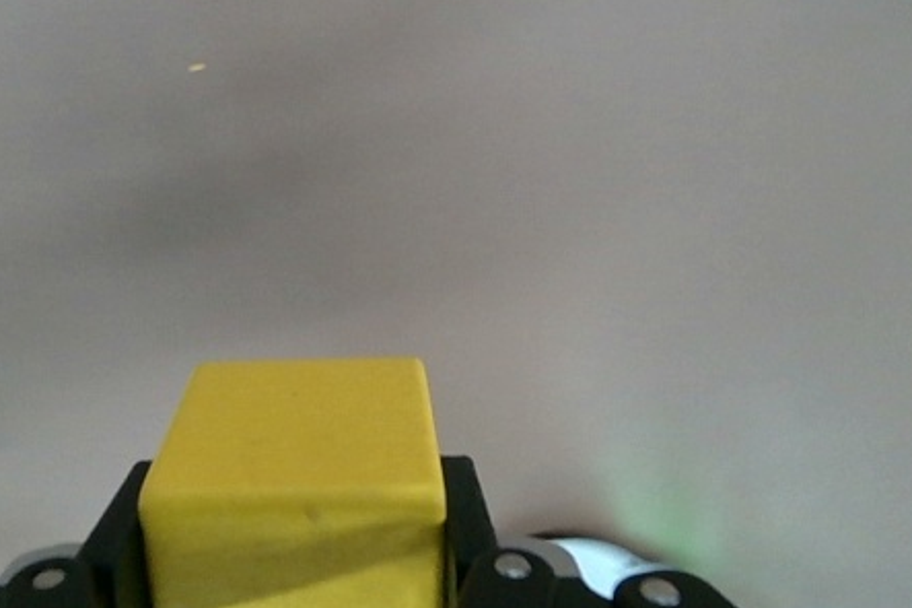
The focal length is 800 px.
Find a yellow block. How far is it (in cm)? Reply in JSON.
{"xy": [293, 501], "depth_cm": 12.4}
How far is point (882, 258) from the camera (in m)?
0.505
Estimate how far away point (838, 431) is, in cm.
57.5
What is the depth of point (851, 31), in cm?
43.7
